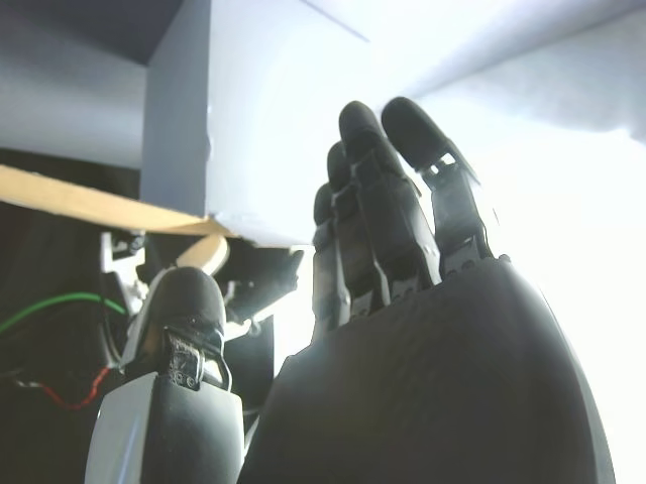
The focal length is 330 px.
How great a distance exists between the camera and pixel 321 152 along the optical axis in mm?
258

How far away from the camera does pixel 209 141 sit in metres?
0.199

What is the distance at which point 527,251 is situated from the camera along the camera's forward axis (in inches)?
11.80
